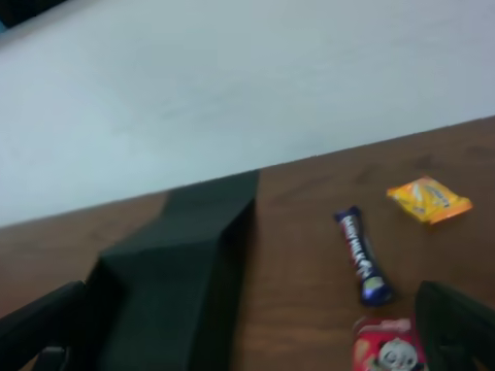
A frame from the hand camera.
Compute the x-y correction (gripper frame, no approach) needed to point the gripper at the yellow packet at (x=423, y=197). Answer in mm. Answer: 218 millimeters to the right; 117 millimeters down.
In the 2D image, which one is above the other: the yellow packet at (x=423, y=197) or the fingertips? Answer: The yellow packet at (x=423, y=197).
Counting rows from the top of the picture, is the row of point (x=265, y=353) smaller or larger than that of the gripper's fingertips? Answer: Larger.
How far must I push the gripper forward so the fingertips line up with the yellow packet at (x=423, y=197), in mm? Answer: 302 millimeters.
